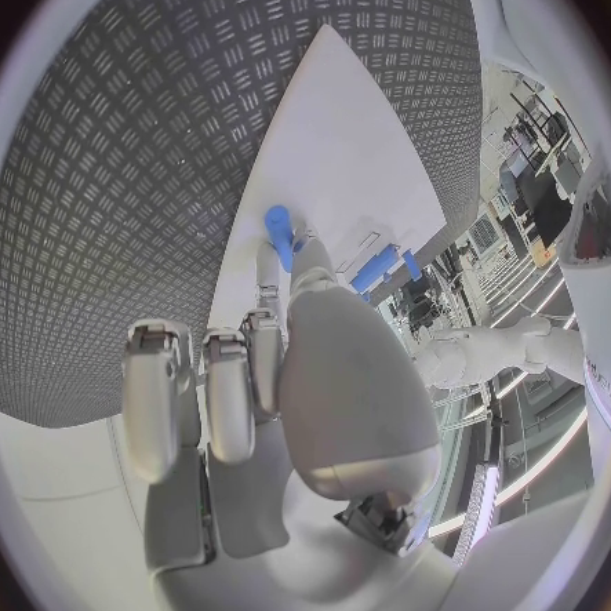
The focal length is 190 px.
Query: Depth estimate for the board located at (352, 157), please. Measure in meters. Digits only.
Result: 0.097
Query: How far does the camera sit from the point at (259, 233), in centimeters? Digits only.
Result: 11.5
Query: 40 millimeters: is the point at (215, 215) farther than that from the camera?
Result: yep
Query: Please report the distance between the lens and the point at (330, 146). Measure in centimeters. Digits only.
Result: 8.6
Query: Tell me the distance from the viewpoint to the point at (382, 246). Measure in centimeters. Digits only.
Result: 19.6
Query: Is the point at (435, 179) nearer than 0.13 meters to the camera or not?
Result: nope
